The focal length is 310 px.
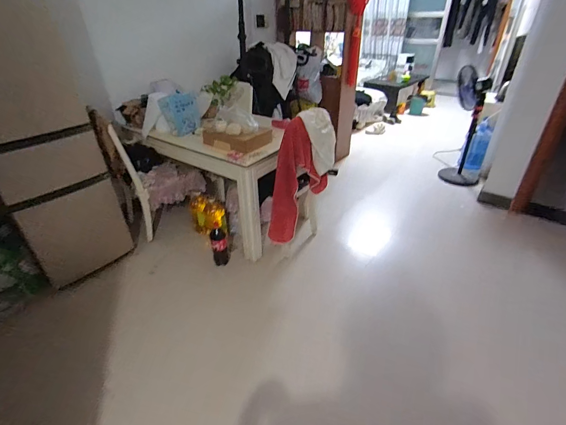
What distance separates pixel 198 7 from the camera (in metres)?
2.129

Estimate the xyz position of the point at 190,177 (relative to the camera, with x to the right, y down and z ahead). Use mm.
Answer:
(-661, -250, 2202)

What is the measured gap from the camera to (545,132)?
2.053 m

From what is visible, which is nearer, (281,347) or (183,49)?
(281,347)

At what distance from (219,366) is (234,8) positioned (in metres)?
2.302

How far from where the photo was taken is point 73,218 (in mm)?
1859

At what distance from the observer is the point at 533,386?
1.516m

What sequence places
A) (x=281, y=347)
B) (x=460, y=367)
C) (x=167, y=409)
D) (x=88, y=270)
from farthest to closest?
(x=88, y=270) > (x=460, y=367) > (x=281, y=347) > (x=167, y=409)

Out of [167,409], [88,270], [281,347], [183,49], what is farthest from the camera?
[183,49]

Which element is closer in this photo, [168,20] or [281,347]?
[281,347]

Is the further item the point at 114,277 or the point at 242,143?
the point at 114,277

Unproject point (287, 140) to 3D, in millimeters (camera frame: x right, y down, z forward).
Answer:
(24, -371, 1609)

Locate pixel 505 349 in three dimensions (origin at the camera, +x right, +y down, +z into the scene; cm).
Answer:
(118.8, 73.0, 165.8)

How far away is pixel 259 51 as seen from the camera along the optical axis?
263.5 centimetres

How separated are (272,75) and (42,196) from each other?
1.877m

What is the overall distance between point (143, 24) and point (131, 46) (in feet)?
0.519

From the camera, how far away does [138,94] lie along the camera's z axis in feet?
7.209

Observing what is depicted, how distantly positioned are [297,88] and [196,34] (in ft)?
3.124

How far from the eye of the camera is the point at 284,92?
8.878 ft

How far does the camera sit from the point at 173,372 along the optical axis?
4.637ft

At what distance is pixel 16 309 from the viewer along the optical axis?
5.630ft

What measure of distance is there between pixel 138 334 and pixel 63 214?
88.6cm

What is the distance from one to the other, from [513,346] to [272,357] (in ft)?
4.177
